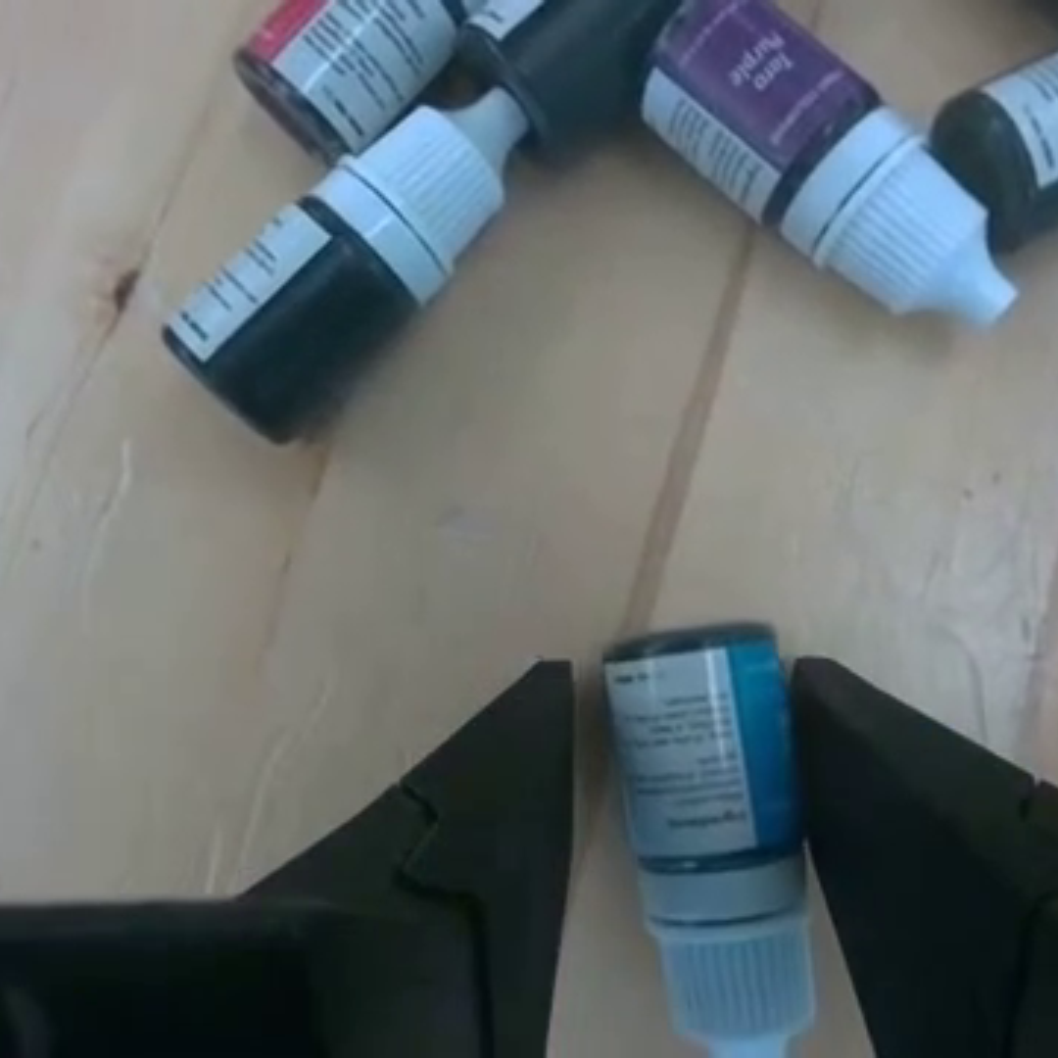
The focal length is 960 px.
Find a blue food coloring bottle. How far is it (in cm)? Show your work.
Location: (697, 771)
Opposite edges: (635, 857), (800, 832)
Apparent span = sqrt((800 - 635)^2 + (857 - 832)^2) = 167 px
Actual span ≈ 1.7 cm
Depth = focal length * actual span / apparent span = 960 * 1.7 / 167 = 9.8 cm
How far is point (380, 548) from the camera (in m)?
0.12
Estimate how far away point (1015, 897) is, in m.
0.06
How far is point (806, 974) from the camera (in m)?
0.10
